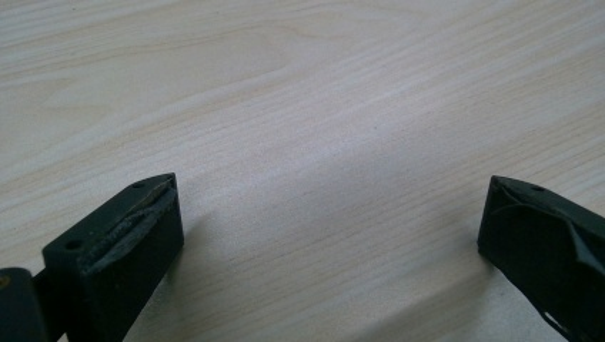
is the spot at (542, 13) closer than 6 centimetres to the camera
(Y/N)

N.

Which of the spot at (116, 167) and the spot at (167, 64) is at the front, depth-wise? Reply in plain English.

That would be the spot at (116, 167).

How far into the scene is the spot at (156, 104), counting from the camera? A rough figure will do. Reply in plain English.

12 centimetres.

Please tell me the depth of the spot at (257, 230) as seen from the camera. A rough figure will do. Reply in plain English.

10 centimetres, roughly.

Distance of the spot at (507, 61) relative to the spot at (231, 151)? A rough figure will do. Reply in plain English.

Around 12 centimetres.

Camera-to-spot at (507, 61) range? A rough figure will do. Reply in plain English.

Roughly 13 centimetres from the viewpoint.

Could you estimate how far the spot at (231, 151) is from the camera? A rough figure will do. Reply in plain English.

I'd estimate 11 centimetres.

